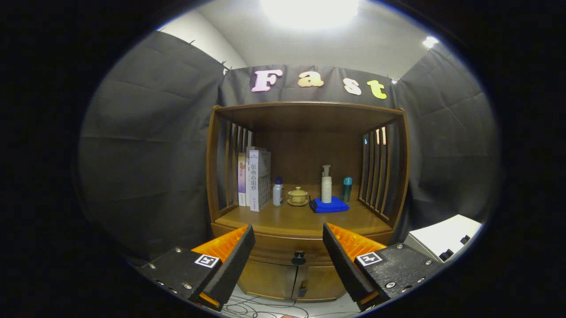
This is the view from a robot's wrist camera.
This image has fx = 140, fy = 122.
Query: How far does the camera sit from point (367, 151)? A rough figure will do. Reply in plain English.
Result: The distance from the camera to point (367, 151) is 577 millimeters.
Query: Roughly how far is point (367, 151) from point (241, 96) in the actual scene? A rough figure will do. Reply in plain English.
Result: Straight-line distance, point (367, 151) to point (241, 96): 1150 millimeters.
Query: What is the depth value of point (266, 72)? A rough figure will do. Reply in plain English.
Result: Point (266, 72) sits 1186 millimeters from the camera.
